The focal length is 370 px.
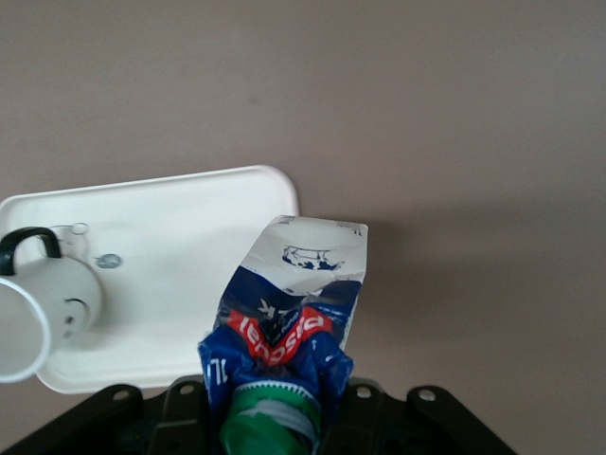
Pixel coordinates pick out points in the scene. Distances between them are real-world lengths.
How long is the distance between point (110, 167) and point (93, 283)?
122 mm

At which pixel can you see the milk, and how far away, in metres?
(289, 312), 0.149 metres

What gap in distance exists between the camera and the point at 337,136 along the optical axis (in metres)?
0.349

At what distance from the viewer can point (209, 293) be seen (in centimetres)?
37.8

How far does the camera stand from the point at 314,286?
17.7 cm

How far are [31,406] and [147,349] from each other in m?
0.164

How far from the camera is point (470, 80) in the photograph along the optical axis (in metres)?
0.334

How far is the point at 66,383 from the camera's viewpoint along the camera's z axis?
409 millimetres

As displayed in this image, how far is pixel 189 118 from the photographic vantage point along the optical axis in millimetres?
352

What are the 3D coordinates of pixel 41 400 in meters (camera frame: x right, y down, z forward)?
(-0.304, 0.197, 0.417)

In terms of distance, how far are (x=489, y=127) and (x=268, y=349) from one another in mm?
313

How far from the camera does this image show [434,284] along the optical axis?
0.370 m

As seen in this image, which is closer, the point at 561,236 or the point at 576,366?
the point at 561,236

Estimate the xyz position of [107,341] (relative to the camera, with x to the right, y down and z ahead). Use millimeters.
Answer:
(-216, 123, 397)

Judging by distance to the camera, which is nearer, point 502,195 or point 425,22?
point 425,22

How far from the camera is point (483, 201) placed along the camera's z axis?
13.88 inches

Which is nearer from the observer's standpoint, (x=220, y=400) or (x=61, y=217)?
(x=220, y=400)

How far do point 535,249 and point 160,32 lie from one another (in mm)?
416
